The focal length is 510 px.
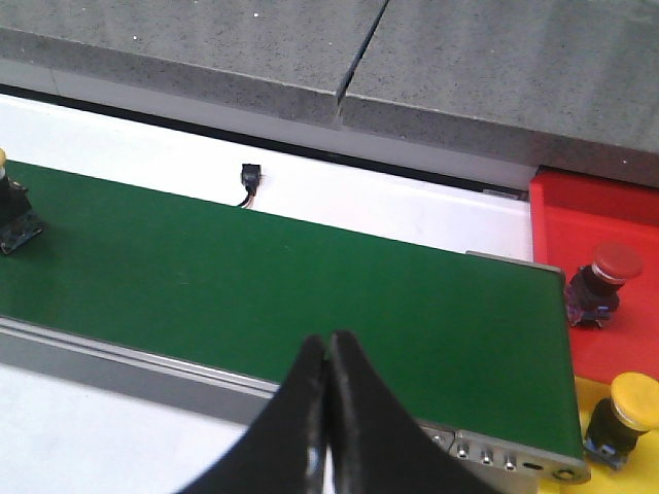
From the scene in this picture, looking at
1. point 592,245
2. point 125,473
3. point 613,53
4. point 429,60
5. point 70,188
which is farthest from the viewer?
point 613,53

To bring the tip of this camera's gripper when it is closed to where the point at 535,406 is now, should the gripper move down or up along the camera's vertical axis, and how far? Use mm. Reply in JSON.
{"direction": "down", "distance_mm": 76}

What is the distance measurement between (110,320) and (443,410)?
0.227 m

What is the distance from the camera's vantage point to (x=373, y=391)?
8.7 centimetres

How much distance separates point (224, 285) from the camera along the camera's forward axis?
14.72 inches

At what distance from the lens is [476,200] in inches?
22.29

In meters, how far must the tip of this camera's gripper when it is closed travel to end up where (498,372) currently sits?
0.257

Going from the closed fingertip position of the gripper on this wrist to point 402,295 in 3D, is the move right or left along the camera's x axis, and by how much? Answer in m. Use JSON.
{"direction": "right", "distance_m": 0.053}

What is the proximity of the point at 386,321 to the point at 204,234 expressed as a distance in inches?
6.33

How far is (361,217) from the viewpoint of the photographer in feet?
1.752

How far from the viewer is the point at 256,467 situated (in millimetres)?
66

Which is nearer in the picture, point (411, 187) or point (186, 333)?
point (186, 333)

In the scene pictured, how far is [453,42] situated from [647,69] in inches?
9.11

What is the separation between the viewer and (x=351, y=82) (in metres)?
0.544

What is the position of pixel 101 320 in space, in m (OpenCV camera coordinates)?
(-0.152, 0.058, 0.345)

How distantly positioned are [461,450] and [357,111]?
1.144 feet

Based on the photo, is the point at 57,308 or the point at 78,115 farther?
the point at 78,115

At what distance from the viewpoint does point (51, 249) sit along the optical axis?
1.266 feet

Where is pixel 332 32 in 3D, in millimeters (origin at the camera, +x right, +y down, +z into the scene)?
(7, -250, 628)

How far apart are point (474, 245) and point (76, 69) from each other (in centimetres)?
49.0

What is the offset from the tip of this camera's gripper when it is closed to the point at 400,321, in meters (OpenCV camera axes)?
(0.050, 0.030, 0.246)

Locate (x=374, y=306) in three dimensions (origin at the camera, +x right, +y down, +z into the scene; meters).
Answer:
(0.035, 0.052, 0.370)

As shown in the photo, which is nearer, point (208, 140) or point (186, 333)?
point (186, 333)

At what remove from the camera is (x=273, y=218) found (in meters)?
0.425

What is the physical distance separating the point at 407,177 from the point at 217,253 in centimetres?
28.7

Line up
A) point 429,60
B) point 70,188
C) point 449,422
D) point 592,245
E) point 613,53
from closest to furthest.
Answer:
point 449,422
point 70,188
point 592,245
point 429,60
point 613,53

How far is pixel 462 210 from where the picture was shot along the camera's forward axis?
0.553 m
